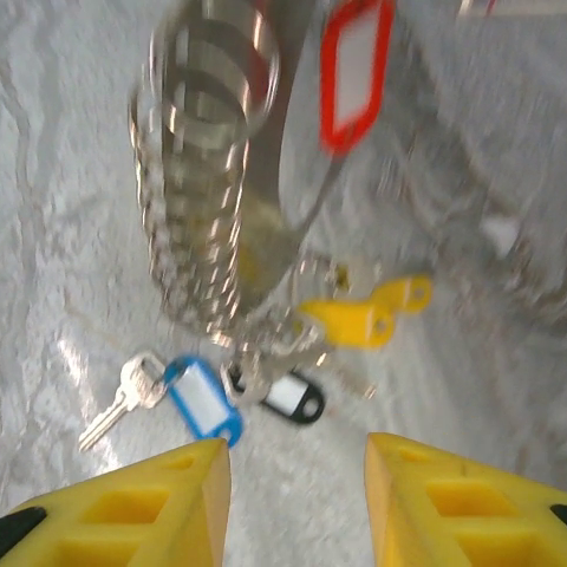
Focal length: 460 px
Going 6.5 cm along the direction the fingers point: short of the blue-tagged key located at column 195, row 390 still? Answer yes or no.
Yes.
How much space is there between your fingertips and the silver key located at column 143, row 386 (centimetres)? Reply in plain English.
roughly 14.5 cm
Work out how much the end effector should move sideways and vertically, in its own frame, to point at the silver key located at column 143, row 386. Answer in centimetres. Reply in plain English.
In the gripper's frame, pointing the fingers straight at the silver key located at column 143, row 386 calls for a shift of 7.2 cm to the left and 6.5 cm down.
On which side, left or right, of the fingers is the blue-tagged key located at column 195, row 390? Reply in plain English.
From what I can see, left.
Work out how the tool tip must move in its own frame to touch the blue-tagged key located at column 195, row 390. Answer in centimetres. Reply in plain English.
The gripper should go 4.6 cm to the left, 6.5 cm down and 10.4 cm forward.
